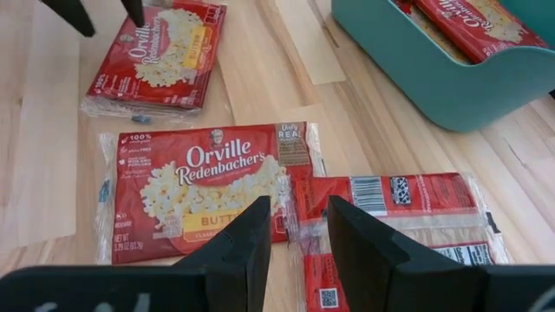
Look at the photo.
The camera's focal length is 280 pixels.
If this photo were mirrored horizontally, would the barcode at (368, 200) appear to the right or left of the packet at (153, 76)? Format: JSON
Answer: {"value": "left"}
If a wipe transition reveals the image starting from the left edge, is the gripper revealed before or after the barcode? Format: JSON
Answer: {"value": "before"}
Suppose the popcorn bag at (187, 177) gets nudged to the left in the picture; would it end up more centred? Format: JSON
Answer: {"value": "no"}
Which half of the photo, left or right, would you crop off to keep the part of the popcorn bag at (187, 177)? Format: JSON
Answer: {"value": "right"}
If the packet at (153, 76) were slid straight up to the top edge of the photo, would it still be in the right half? Format: JSON
Answer: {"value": "no"}
